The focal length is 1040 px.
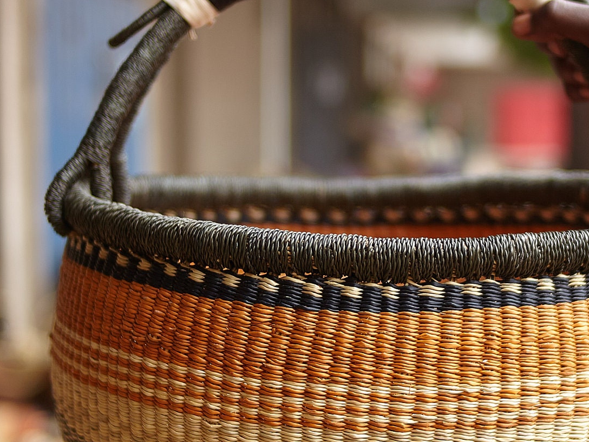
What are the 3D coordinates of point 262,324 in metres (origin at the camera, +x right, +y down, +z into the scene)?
(-0.02, 0.07, 0.70)

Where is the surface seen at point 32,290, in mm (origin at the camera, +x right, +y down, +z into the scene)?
(-1183, 320, 4847)

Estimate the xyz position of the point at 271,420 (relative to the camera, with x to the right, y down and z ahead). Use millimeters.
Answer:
(-15, 134, 697)

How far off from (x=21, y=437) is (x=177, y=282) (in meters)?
2.77

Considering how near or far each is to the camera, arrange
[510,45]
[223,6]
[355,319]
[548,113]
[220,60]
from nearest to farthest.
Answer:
[355,319]
[223,6]
[220,60]
[510,45]
[548,113]

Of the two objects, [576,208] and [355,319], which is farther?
[576,208]

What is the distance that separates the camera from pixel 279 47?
1108 cm

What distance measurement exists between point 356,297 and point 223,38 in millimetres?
8215

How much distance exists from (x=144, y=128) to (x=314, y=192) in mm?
5545

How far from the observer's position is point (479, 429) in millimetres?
684

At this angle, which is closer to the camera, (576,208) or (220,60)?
(576,208)

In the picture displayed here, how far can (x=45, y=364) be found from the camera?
13.0 ft

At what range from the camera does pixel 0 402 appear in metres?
3.95

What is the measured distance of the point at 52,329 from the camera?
836 millimetres

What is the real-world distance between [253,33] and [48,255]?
519 cm

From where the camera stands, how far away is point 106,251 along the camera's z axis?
78 cm

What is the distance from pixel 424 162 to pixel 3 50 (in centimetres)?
1025

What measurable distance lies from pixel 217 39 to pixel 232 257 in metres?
7.89

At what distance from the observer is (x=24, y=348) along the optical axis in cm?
429

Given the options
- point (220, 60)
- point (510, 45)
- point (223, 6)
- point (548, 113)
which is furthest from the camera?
point (548, 113)

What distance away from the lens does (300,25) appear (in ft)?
40.9

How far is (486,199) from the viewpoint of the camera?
1185 mm

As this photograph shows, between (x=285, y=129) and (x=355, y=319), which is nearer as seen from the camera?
(x=355, y=319)
